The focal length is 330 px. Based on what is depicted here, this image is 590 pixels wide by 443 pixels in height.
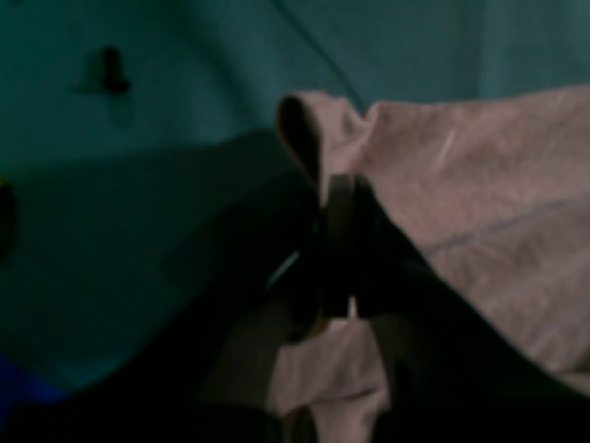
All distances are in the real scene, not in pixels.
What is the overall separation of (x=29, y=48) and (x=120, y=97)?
0.101ft

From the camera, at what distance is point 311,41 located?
0.464 feet

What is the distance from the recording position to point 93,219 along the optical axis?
14.1 centimetres

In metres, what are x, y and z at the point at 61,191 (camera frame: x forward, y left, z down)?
(0.138, 0.087, -0.011)

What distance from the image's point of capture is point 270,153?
0.147 meters

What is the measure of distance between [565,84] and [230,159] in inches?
7.14

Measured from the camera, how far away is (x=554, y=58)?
0.161m

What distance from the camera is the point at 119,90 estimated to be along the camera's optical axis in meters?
0.134

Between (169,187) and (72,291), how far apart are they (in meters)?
0.056

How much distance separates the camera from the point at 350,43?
0.144 m

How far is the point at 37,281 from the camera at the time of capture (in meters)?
0.142

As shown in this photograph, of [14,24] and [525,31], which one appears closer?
[14,24]

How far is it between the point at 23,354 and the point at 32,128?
0.089 metres

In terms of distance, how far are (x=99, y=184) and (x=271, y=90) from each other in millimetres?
77

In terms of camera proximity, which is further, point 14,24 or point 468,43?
point 468,43

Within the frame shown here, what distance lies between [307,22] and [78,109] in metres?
0.094

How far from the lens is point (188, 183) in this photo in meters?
0.144

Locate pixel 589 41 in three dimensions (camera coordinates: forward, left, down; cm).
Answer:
(16.3, -16.1, -9.9)

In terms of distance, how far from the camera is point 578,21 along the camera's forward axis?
0.160m

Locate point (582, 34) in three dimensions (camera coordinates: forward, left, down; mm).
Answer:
(162, -155, -101)
